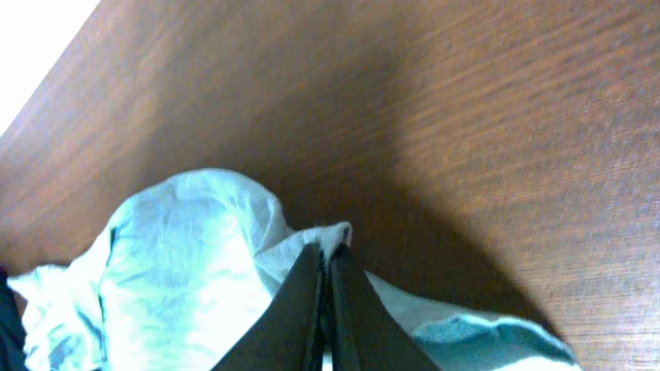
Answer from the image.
Estimate the distance that separates the cloth at pixel <187, 269> and point <29, 174>. Give it in cm. Return JSON. -> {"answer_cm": 38.6}
How far is the cloth at pixel <187, 269> from where the picture was taken in cm? Return JSON. -> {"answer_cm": 27.2}
Estimate how far from the lens point <561, 178> is. Give it in cm. Return JSON. -> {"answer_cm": 14.7}
Which is more close to camera, point <47, 272> or point <233, 322>? Return JSON. -> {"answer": "point <233, 322>"}
Which is more close to camera, point <122, 146> or point <29, 174>? Return JSON. -> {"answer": "point <122, 146>"}
